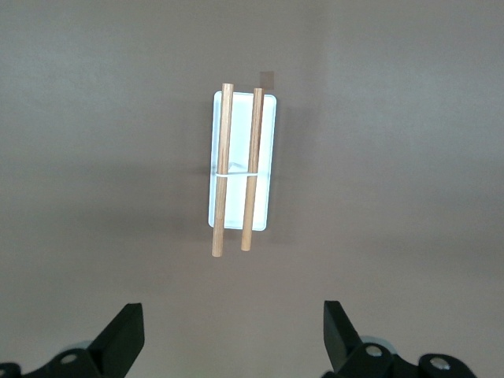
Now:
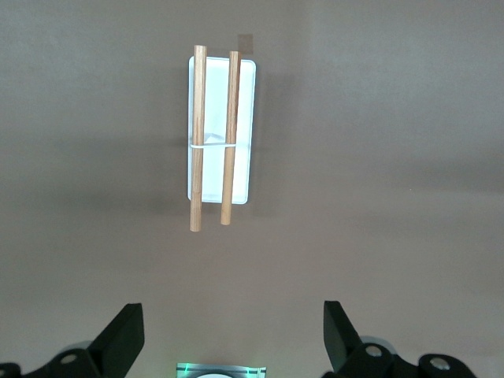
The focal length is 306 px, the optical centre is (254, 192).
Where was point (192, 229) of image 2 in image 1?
[214, 254]
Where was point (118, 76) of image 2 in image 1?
[148, 109]
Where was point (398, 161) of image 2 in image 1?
[414, 191]
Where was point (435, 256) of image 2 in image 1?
[456, 286]
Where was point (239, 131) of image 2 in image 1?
[260, 161]
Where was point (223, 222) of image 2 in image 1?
[243, 248]
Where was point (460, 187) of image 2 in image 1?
[478, 216]
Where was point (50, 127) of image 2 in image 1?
[83, 156]
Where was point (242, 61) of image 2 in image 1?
[265, 96]
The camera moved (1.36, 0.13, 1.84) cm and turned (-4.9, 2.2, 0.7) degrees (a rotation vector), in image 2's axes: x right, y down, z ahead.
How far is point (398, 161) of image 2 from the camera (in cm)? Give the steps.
Same point in image 1: (414, 191)
Lens distortion: small
With the camera's turn undone = (414, 191) rotated by (4.9, -2.2, -0.7) degrees = (400, 163)
Parallax in x = 400 - 398 = 2 px, too small to triangulate
Depth ≈ 54.3 cm
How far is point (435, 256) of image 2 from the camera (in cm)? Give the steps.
Same point in image 1: (456, 286)
Lens distortion: small
With the camera's turn undone = (456, 286) rotated by (4.9, -2.2, -0.7) degrees = (436, 254)
Parallax in y = 254 - 256 = -2 px, too small to triangulate
Depth ≈ 59.9 cm
